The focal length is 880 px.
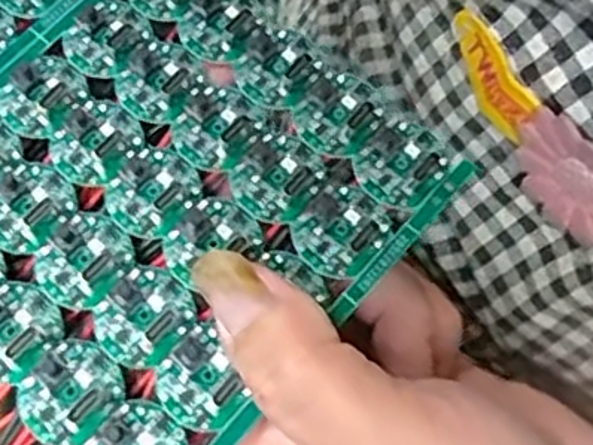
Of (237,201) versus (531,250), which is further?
(531,250)

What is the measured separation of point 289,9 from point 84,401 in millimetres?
282

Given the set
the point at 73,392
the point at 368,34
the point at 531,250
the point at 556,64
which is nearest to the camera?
the point at 73,392

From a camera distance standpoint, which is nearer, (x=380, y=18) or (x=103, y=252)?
(x=103, y=252)

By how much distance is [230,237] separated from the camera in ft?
0.65

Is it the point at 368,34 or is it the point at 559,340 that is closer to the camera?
the point at 559,340

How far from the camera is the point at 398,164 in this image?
0.678 ft

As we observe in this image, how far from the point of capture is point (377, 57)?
0.30 m

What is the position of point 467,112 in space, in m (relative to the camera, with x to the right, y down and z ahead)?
(0.047, -0.031, 0.252)

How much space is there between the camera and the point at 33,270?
0.623ft

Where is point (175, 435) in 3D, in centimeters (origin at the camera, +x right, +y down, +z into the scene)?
(-2.5, 4.3, 18.1)

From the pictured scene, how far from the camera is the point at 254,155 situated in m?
0.20

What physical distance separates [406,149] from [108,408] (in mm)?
89

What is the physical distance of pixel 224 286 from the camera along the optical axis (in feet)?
0.58

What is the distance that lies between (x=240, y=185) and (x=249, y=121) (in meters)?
0.02

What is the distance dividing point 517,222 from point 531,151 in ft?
0.10

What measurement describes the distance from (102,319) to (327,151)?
0.06 metres

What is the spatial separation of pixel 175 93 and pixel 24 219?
4.7 cm

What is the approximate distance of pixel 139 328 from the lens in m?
0.19

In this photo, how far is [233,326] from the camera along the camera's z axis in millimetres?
178

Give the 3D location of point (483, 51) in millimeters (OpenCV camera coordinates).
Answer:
(48, -45, 235)

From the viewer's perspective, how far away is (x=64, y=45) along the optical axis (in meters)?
0.21

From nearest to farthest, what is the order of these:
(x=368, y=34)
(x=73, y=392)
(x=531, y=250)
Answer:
(x=73, y=392), (x=531, y=250), (x=368, y=34)
